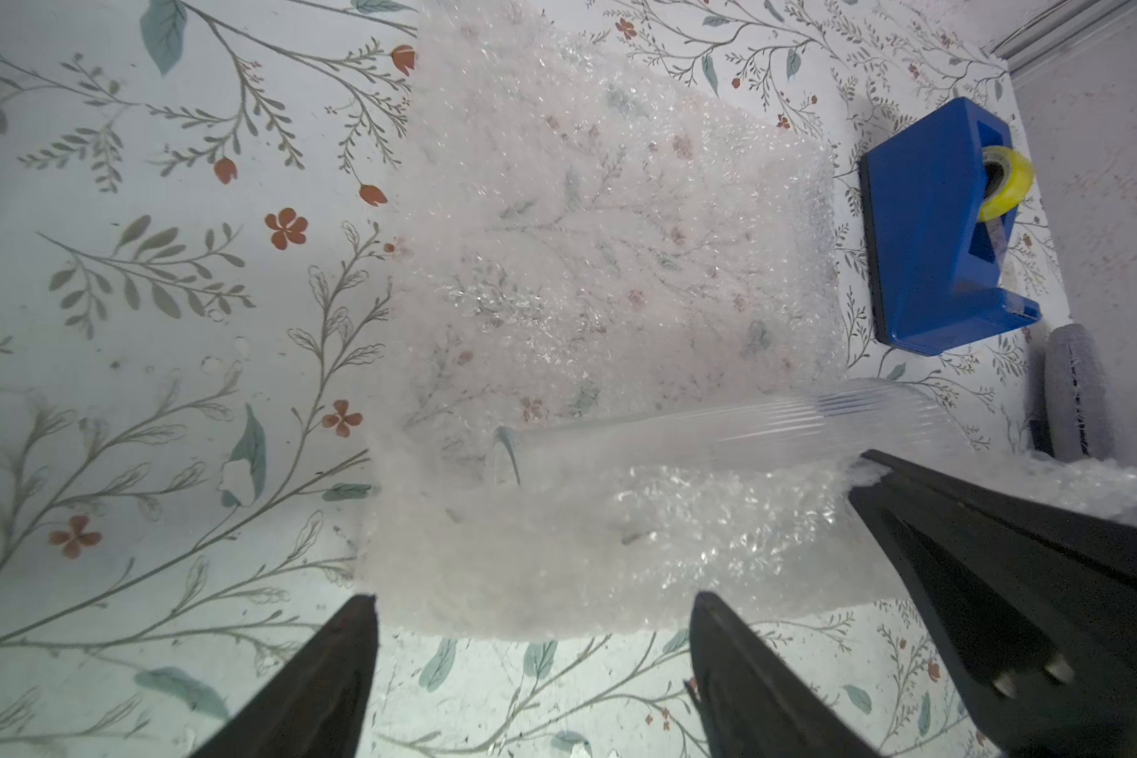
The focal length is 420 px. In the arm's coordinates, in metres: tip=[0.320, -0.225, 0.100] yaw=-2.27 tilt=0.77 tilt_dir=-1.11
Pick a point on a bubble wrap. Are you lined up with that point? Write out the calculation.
Bubble wrap: pixel (591, 215)
Going straight down, the gripper lands at: (468, 550)
Gap right in the picture ≈ 0.060 m
Gap up in the picture ≈ 0.160 m
Picture right, in the arm's axes = (cos(yaw), sin(yaw)) = (cos(-2.27), sin(-2.27)) = (-0.644, -0.765)
Picture up, in the arm's axes = (-sin(yaw), cos(yaw)) = (0.765, -0.644)
Move = gap right × picture right + gap up × picture up = 0.060 × (-0.644, -0.765) + 0.160 × (0.765, -0.644) = (0.084, -0.149) m
Target = tip + move = (0.320, -0.225) + (0.084, -0.149) = (0.404, -0.374) m
Distance to move = √(0.084² + (-0.149)²) = 0.171 m
Lined up (within 0.02 m)? 0.171 ≥ 0.02, so no
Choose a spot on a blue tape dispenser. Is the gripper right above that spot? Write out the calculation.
Blue tape dispenser: pixel (930, 223)
Going straight down, the gripper lands at: (468, 550)
Gap right in the picture ≈ 0.312 m
Gap up in the picture ≈ 0.192 m
Picture right, in the arm's axes = (cos(yaw), sin(yaw)) = (cos(-2.27), sin(-2.27)) = (-0.644, -0.765)
Picture up, in the arm's axes = (-sin(yaw), cos(yaw)) = (0.765, -0.644)
Move = gap right × picture right + gap up × picture up = 0.312 × (-0.644, -0.765) + 0.192 × (0.765, -0.644) = (-0.054, -0.362) m
Target = tip + move = (0.320, -0.225) + (-0.054, -0.362) = (0.266, -0.587) m
Distance to move = √((-0.054)² + (-0.362)²) = 0.366 m
Lined up (within 0.02 m)? 0.366 ≥ 0.02, so no
